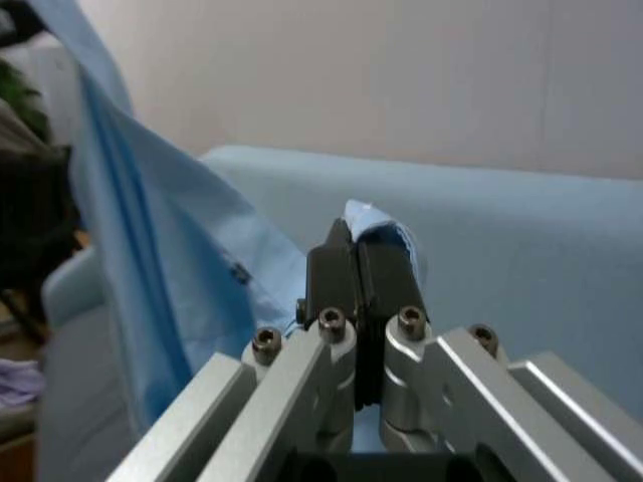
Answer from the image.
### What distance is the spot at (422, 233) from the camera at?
55.9 cm

